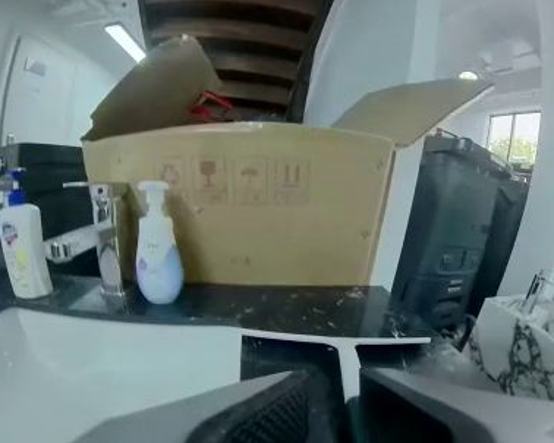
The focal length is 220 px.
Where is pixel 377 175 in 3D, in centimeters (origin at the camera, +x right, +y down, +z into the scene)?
(15.9, -8.0, 33.7)

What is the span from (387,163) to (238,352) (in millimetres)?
349

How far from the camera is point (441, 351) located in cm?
20.9

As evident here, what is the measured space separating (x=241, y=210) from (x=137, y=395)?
0.888 ft

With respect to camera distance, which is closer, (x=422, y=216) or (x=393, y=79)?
(x=393, y=79)

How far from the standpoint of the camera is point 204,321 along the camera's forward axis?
0.930ft

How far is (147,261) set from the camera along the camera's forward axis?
0.972 feet

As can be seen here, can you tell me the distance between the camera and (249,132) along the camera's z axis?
1.029 ft

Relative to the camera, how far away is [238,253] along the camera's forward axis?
37.7 centimetres

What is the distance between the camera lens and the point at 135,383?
176mm

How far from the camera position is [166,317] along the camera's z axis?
0.286 metres

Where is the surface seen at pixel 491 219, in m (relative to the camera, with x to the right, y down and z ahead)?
(1.022, -0.061, 0.773)

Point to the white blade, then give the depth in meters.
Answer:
(351, 343), 0.204 meters

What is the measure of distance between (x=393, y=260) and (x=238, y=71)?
6.289ft

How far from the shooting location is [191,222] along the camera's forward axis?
1.172 feet

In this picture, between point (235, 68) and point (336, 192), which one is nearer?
point (336, 192)

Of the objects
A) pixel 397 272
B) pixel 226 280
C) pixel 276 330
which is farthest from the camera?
pixel 397 272

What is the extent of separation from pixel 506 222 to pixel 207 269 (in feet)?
4.740
